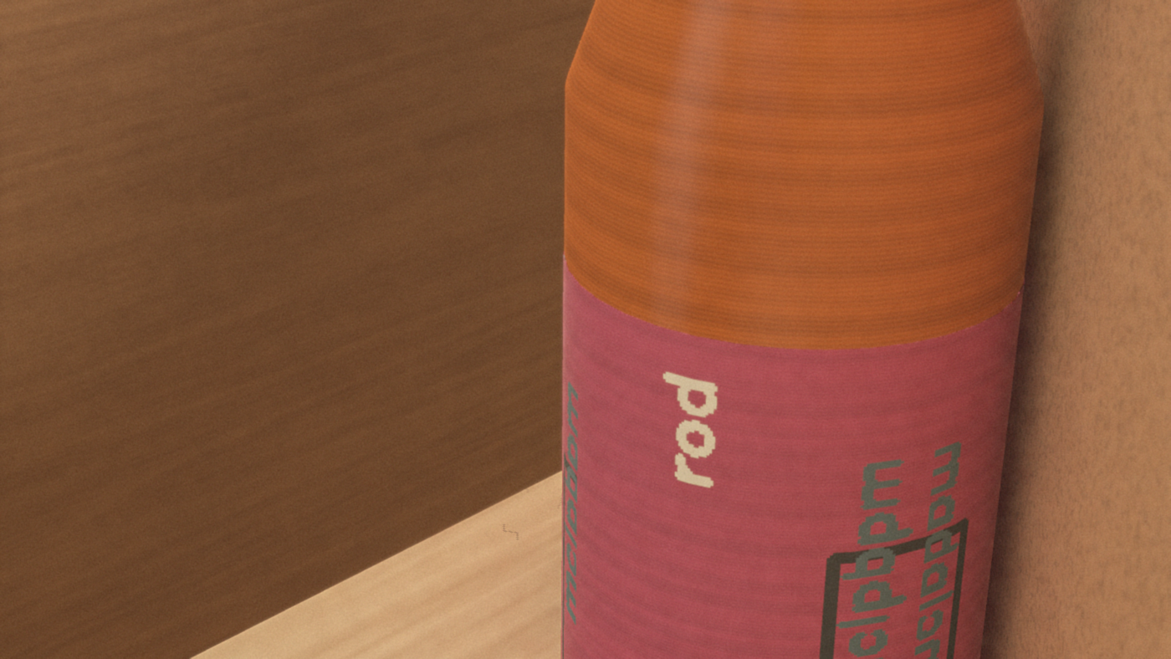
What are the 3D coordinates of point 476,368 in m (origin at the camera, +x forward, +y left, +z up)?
(0.850, 0.051, -0.018)

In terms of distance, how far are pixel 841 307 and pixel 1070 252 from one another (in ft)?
0.090

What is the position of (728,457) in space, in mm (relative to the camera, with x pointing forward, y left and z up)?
(221, -17, -16)

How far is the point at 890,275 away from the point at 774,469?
2.8 centimetres

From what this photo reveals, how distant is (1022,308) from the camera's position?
0.807 ft

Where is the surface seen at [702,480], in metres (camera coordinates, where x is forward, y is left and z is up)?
(0.224, -0.014, -0.018)

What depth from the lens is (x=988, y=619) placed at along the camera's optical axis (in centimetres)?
26.4

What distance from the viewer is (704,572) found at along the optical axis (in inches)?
9.01

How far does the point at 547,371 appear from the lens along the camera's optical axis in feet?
2.919

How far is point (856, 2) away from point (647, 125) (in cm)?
2.8

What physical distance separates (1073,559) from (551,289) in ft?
2.225

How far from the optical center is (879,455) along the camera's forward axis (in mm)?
221

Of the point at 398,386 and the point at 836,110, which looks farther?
the point at 398,386

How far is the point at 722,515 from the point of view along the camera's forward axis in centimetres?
22.5

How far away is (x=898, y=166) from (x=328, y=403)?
59.9cm

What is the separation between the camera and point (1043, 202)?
23.3 centimetres

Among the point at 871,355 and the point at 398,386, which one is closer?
the point at 871,355

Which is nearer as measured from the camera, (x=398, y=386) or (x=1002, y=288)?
(x=1002, y=288)

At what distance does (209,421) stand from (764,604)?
0.538 m

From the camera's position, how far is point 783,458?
0.220 metres

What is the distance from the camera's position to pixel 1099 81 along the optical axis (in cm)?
20.0
